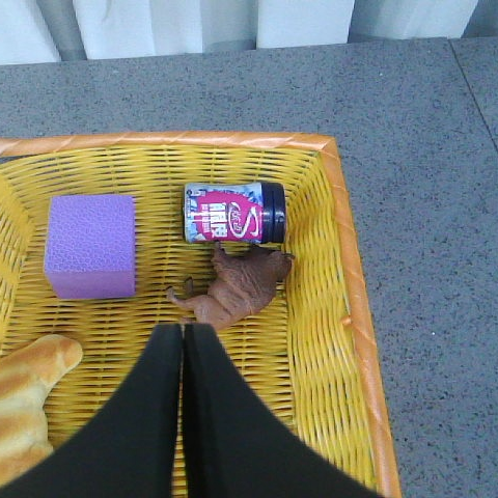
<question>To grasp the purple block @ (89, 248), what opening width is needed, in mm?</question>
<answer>~61 millimetres</answer>
